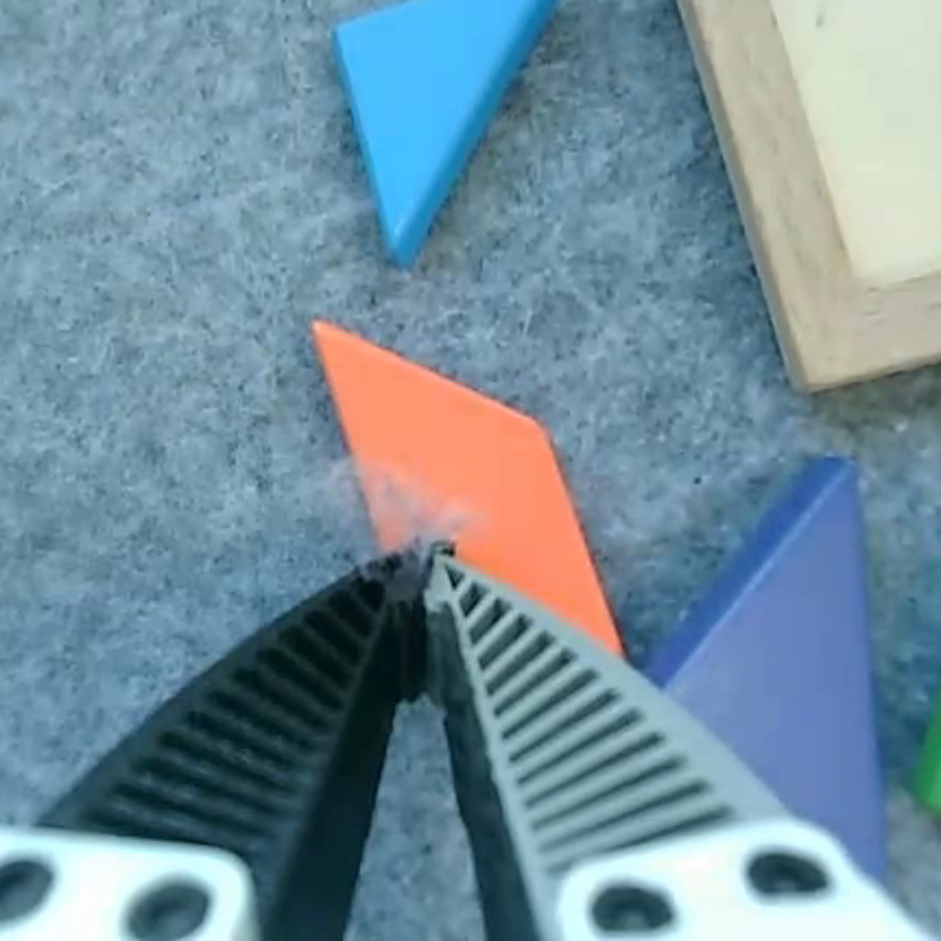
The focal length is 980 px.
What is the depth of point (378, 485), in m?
0.13
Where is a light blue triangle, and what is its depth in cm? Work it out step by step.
Position in the image: (429, 62)
Endpoints: (340, 26), (494, 113)
Apparent size = sqrt((494 - 340)**2 + (113 - 26)**2) = 177 px
Actual size ~ 2.5 cm
Depth = focal length * actual size / apparent size = 980 * 2.5 / 177 = 13.8 cm
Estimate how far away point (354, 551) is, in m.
0.14
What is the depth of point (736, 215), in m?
0.14
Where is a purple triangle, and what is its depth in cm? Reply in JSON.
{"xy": [767, 658], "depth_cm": 11.6}
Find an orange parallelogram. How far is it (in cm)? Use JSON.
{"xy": [453, 461], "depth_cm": 12.8}
